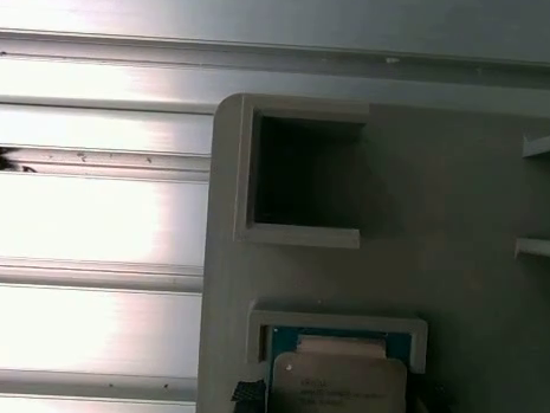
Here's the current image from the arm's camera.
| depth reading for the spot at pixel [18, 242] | 173 mm |
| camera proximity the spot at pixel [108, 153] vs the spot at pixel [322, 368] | the spot at pixel [322, 368] |
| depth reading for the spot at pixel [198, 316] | 169 mm |
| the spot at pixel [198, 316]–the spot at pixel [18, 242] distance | 69 mm |
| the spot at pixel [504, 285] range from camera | 157 mm |
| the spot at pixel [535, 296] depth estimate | 156 mm |
